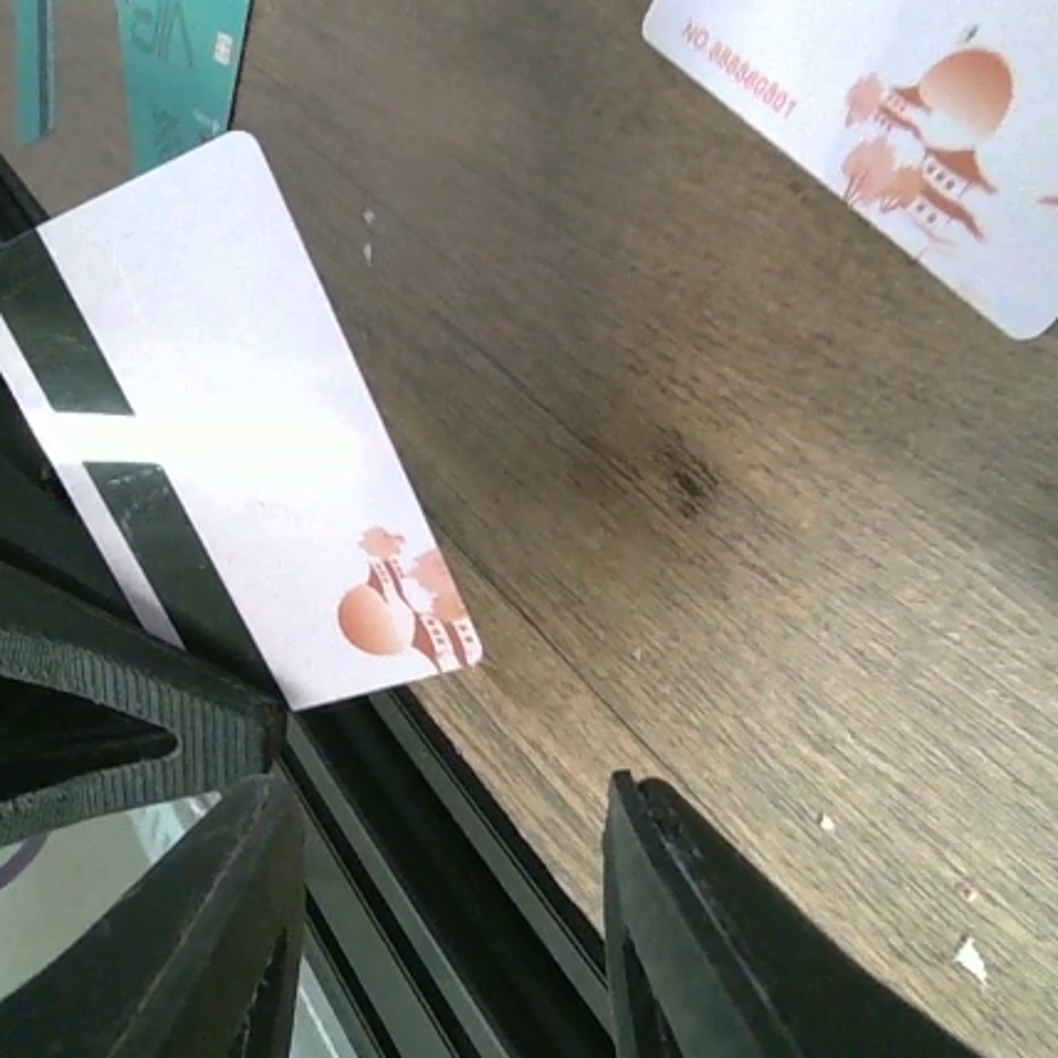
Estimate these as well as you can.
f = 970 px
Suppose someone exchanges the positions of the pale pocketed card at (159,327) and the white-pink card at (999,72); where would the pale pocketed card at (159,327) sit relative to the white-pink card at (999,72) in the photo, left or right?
Right.
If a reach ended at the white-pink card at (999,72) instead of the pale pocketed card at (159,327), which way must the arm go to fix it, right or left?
Left.
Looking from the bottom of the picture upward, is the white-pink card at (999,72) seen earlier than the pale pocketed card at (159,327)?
No.
